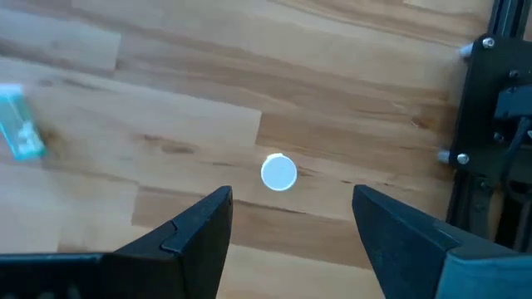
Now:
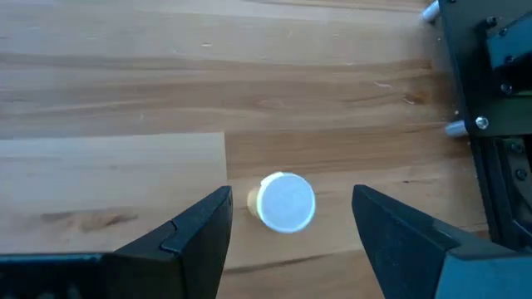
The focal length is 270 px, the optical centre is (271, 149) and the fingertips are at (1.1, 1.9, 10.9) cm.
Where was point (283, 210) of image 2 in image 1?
[276, 177]
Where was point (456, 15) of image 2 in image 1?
[484, 62]
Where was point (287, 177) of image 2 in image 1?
[282, 158]
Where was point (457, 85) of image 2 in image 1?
[456, 123]
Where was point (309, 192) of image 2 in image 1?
[294, 170]
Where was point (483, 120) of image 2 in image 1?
[464, 157]
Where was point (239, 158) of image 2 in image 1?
[267, 132]
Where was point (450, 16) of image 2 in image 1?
[478, 61]
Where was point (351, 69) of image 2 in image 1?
[376, 86]
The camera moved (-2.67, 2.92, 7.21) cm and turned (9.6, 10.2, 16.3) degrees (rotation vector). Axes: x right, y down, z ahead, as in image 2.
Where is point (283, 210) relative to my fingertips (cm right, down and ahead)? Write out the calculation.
Same point in image 1: (276, 177)
Lens distortion: small
With the camera's turn undone = (276, 177) rotated by (-9.6, -10.2, -16.3) degrees = (242, 228)
Disparity in x = 242 - 283 = -41 px
Pixels from centre = 242 - 271 = -29 px
Depth = (focal length * move right - pixels from centre * move ahead) / disparity = (270 * (-2.67) - (-29) * 7.21) / (-41) = (-720.9 - (-209.09)) / (-41) = -511.81 / (-41) = 12.5 cm
Right of the camera = (x - centre x) * depth / focal length = (283 - 271) * 12.5 / 270 = 0.6 cm
Down from the camera = (y - centre y) * depth / focal length = (210 - 149) * 12.5 / 270 = 2.8 cm
Offset = (right, down, depth) - fingertips = (0.6, 2.8, 12.5) - (1.1, 1.9, 10.9) = (-0.5, 0.9, 1.6) cm
Between the fingers? maybe
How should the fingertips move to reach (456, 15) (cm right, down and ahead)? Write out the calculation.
Same point in image 1: (484, 62)
Lens distortion: small
With the camera's turn undone = (484, 62) rotated by (-9.6, -10.2, -16.3) degrees = (386, 74)
Disparity in x = 386 - 456 = -70 px
Pixels from centre = 386 - 271 = 115 px
Depth = (focal length * move right - pixels from centre * move ahead) / disparity = (270 * (-2.67) - 115 * 7.21) / (-70) = (-720.9 - 829.15) / (-70) = -1550.05 / (-70) = 22.1 cm
Right of the camera ≈ 15.4 cm
Down from the camera ≈ -11.2 cm
Offset = (right, down, depth) - fingertips = (15.4, -11.2, 22.1) - (1.1, 1.9, 10.9) = (14.3, -13.1, 11.2) cm
Between the fingers? no
